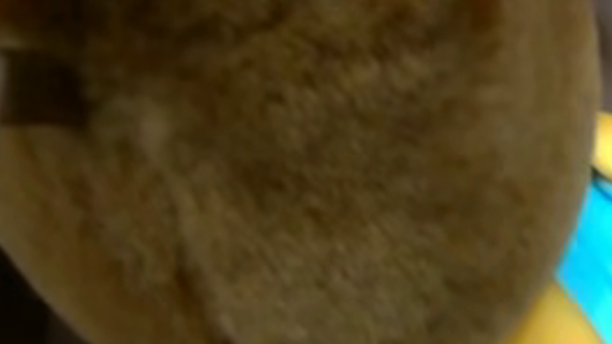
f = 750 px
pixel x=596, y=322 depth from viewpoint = 11.4 cm
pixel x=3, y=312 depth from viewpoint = 18.9 cm
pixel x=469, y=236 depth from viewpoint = 8.7 cm
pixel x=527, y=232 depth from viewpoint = 8.8 cm
